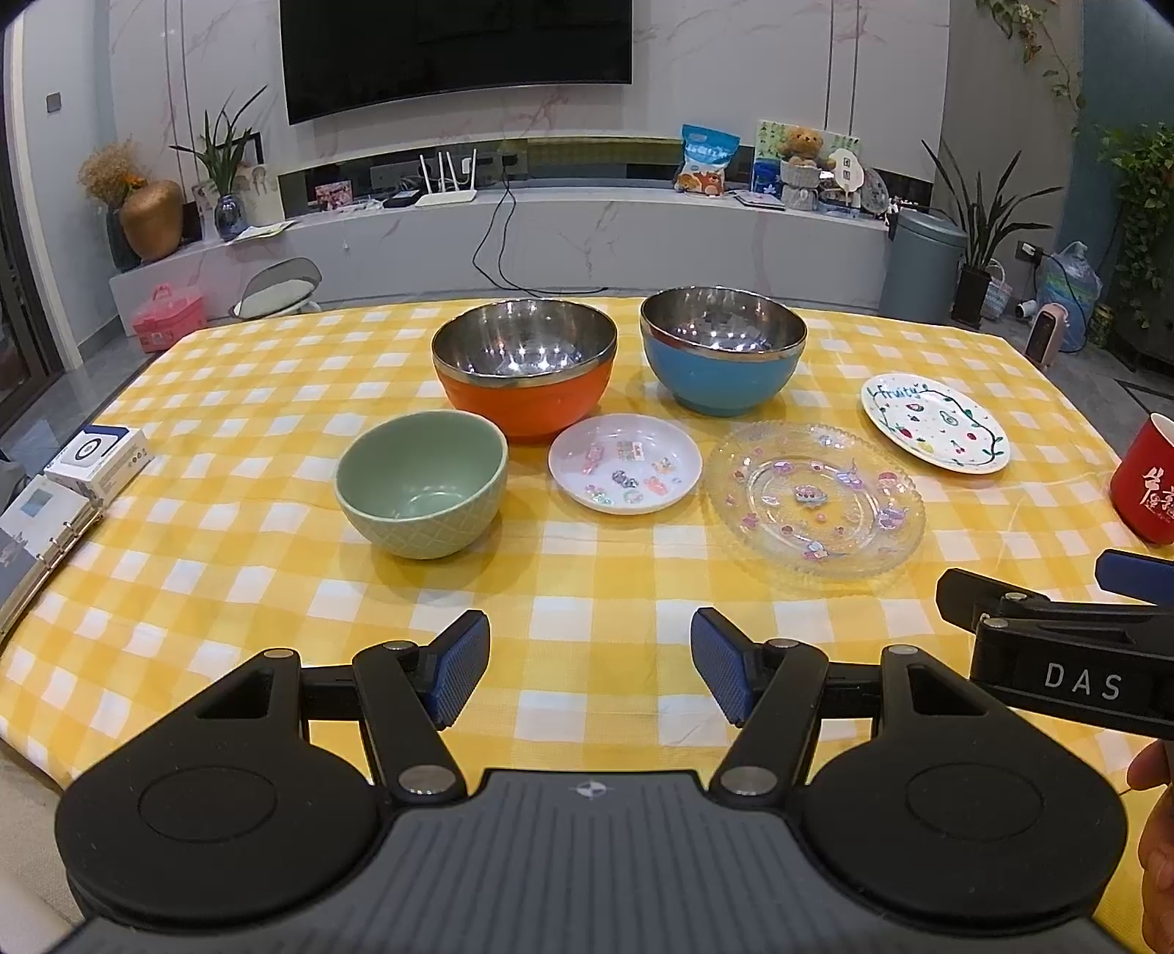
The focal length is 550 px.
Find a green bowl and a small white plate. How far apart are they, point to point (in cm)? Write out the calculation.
Green bowl: at (422, 481), depth ≈ 31.4 cm
Small white plate: at (633, 465), depth ≈ 34.7 cm
Offset across the image ≈ 12.7 cm
Depth offset = 34.7 - 31.4 = 3.3 cm
Distance = √(offset across the image² + depth offset²) = √(12.7² + 3.3²) = 13.1 cm
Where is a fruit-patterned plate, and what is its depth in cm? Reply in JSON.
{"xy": [923, 415], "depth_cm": 39.1}
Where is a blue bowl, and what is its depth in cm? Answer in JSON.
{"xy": [735, 362], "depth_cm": 33.6}
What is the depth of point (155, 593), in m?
0.258
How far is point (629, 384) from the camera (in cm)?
42.8
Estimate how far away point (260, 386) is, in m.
0.447
